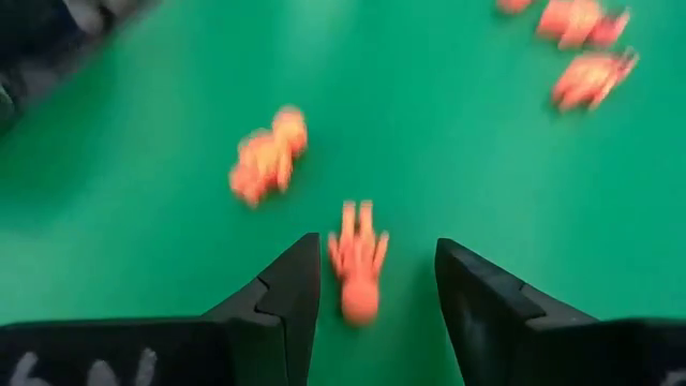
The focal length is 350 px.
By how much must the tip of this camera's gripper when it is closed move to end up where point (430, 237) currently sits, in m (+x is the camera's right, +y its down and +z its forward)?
(0.020, -0.003, 0.017)

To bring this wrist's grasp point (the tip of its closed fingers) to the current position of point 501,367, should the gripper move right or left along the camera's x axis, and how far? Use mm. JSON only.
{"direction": "right", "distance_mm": 20}

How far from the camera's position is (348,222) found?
123mm

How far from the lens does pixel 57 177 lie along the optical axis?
0.433ft

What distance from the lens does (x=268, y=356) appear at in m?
0.058

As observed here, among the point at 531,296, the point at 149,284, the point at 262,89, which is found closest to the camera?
the point at 531,296

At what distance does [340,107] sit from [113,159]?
0.094 meters

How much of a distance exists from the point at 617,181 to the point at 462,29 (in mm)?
99

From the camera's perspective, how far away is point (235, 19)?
0.172m

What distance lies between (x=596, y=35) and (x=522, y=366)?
17.2 centimetres

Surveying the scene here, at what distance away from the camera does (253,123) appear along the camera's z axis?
0.477 feet

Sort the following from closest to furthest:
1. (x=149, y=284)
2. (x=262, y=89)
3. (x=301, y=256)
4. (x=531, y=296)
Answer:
(x=531, y=296), (x=301, y=256), (x=149, y=284), (x=262, y=89)

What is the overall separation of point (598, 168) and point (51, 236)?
0.209 metres

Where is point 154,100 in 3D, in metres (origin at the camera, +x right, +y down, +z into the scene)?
(-0.082, -0.041, 0.149)

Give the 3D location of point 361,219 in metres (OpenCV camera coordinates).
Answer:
(0.006, 0.009, 0.124)

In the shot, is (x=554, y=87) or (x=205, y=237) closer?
(x=205, y=237)

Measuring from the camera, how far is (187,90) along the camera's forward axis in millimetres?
152

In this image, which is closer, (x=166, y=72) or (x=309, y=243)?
(x=309, y=243)

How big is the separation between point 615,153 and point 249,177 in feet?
0.488

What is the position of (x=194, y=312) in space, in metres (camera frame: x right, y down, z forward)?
(-0.049, 0.039, 0.113)

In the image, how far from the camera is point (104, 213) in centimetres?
12.6

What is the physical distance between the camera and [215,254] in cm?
12.1

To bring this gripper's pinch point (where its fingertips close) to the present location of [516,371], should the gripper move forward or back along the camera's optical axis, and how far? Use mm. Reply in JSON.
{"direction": "back", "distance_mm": 47}

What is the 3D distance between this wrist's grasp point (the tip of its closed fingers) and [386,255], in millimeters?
14

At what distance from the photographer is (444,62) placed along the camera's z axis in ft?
0.533

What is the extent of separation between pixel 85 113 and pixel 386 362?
15.5 centimetres

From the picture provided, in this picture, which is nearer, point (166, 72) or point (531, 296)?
point (531, 296)
